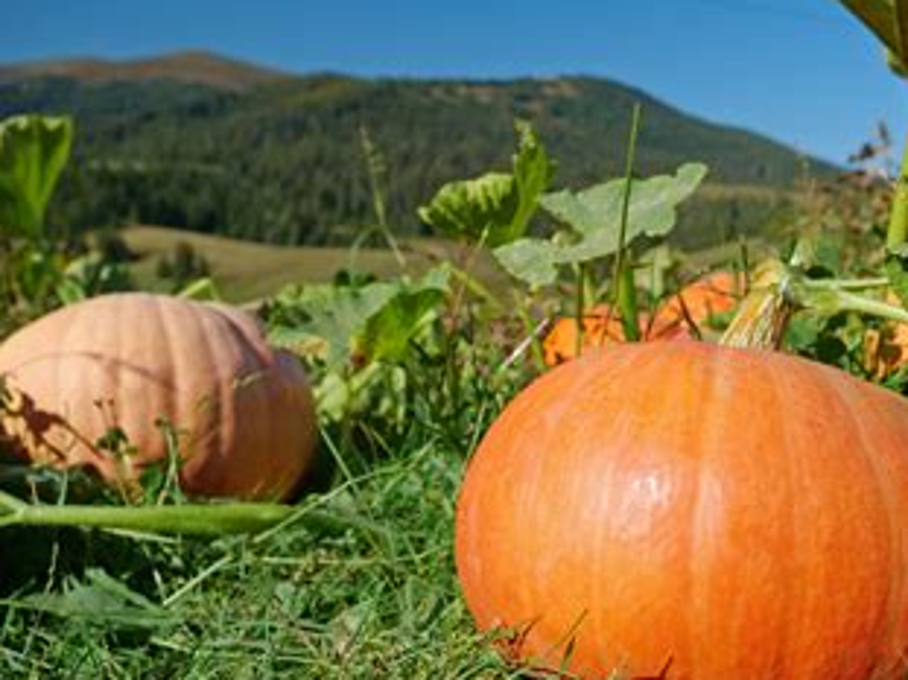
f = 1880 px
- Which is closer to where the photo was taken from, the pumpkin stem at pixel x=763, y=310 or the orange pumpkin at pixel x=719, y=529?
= orange pumpkin
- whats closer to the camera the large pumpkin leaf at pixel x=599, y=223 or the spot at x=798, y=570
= spot at x=798, y=570
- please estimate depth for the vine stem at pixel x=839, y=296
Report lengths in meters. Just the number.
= 1.273
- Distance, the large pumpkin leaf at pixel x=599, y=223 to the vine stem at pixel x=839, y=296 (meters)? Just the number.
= 0.224
